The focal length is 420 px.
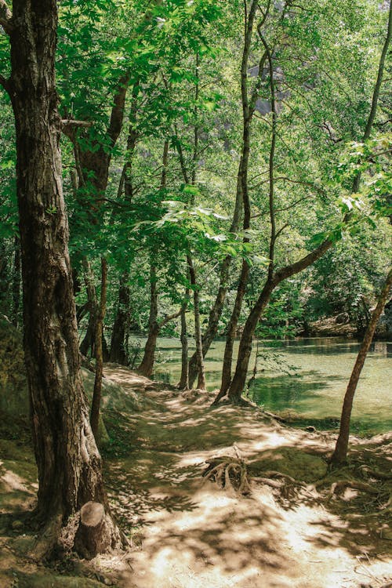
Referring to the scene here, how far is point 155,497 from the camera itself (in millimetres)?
5547

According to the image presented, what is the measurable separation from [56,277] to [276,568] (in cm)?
364

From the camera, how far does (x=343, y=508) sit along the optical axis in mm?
6043

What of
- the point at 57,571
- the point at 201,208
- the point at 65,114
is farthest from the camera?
the point at 65,114

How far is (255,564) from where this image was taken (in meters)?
4.31

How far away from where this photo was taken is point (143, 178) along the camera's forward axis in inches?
656

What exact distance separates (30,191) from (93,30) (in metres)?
3.85

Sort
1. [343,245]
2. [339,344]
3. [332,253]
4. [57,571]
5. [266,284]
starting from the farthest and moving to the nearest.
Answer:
[339,344], [332,253], [343,245], [266,284], [57,571]

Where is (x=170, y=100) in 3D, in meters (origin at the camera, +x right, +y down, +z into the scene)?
(-0.39, -2.99, 6.52)

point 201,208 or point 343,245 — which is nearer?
point 201,208

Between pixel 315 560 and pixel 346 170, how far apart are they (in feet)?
16.6

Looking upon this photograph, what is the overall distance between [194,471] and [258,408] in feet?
17.6

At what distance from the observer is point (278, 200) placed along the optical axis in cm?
1451

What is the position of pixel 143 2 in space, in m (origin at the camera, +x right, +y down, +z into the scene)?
(-0.87, -4.81, 6.97)

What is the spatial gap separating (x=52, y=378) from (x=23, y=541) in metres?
1.39

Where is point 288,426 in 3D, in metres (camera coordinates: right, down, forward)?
(2.59, 3.71, 11.85)

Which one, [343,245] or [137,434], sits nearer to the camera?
[137,434]

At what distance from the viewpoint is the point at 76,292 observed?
13.4 m

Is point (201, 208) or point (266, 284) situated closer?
point (201, 208)

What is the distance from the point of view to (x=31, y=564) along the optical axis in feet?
11.0

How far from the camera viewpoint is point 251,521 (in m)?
5.05

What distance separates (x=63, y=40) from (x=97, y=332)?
451 centimetres

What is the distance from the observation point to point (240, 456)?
6.87m
